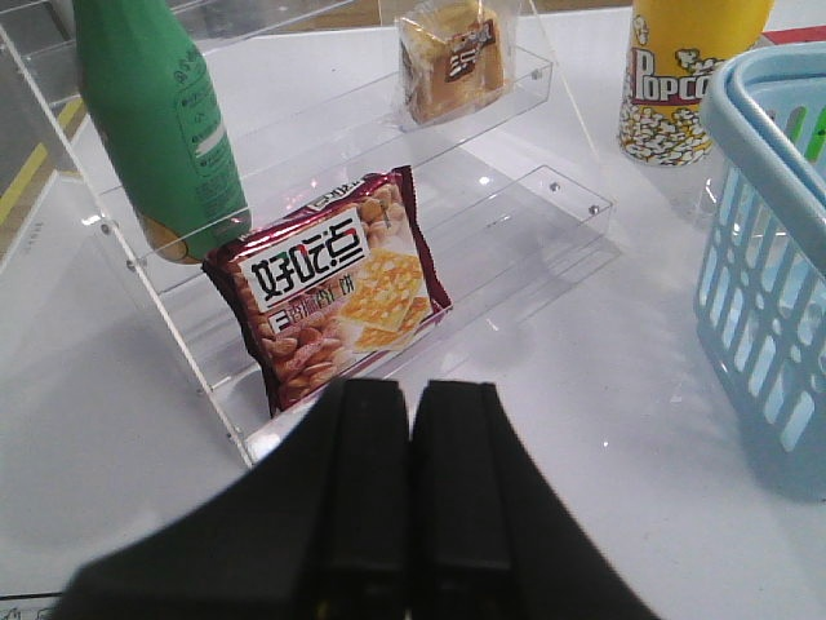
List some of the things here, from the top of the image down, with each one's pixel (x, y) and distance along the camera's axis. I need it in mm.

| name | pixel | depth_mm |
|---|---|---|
| yellow popcorn container | [675, 47] | 521 |
| packaged bread | [454, 56] | 442 |
| green bottle | [146, 88] | 318 |
| brown snack packet | [343, 282] | 401 |
| blue plastic basket | [760, 302] | 369 |

